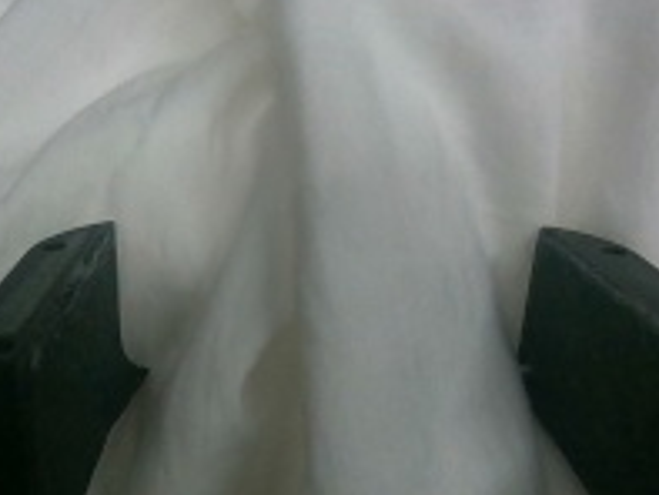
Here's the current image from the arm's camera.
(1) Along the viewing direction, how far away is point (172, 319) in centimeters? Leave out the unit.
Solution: 12.0
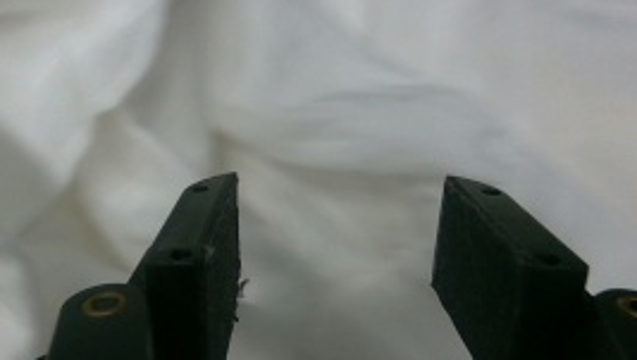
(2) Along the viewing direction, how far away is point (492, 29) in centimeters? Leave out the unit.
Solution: 23.2
